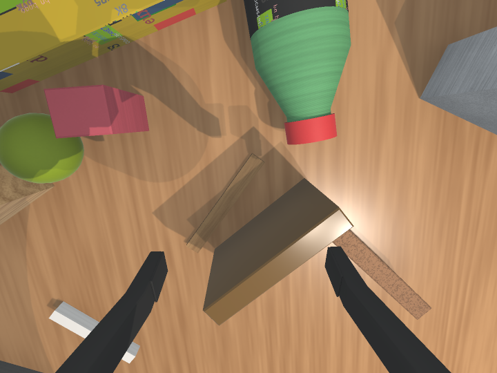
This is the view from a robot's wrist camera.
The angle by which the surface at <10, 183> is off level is 90°.
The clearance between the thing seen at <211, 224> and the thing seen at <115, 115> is 6.7 cm.
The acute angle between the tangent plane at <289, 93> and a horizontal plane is 48°.
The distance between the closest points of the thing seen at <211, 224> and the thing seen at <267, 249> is 0.9 cm.
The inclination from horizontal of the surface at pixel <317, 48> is 23°.
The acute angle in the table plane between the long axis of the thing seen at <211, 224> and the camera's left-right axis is 54°.
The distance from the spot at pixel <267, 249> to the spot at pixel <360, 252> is 6.4 cm.
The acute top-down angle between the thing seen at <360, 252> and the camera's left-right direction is 43°.
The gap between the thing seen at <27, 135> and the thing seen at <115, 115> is 1.1 cm.
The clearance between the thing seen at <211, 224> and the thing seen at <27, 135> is 8.9 cm.
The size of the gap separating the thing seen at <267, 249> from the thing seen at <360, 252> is 0.4 cm.
